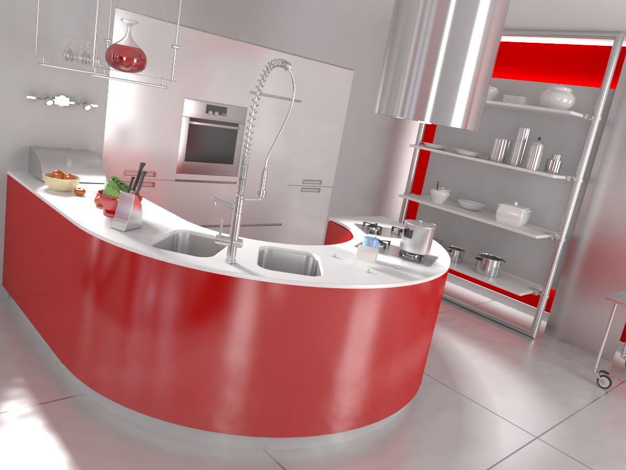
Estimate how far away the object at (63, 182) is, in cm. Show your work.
Edges: (43, 178), (79, 182)
True size ≈ 22.1 cm
Apparent size = √((79 − 43)² + (182 − 178)²) = 36 px
Focal length ≈ 540 px
Depth = focal length × true size / apparent size = 540 × 22.1 / 36 = 331.5 cm
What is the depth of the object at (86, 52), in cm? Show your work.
Edges: (87, 39), (86, 64)
True size ≈ 14.4 cm
Apparent size = √((87 − 86)² + (64 − 39)²) = 25 px
Depth = focal length × true size / apparent size = 540 × 14.4 / 25 = 311.0 cm
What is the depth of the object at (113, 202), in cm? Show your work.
Edges: (97, 195), (141, 201)
True size ≈ 23.7 cm
Apparent size = √((141 − 97)² + (201 − 195)²) = 44 px
Depth = focal length × true size / apparent size = 540 × 23.7 / 44 = 290.9 cm
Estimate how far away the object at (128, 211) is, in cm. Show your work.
Edges: (123, 191), (123, 231)
True size ≈ 19.7 cm
Apparent size = 231 − 191 = 40 px
Depth = focal length × true size / apparent size = 540 × 19.7 / 40 = 265.9 cm
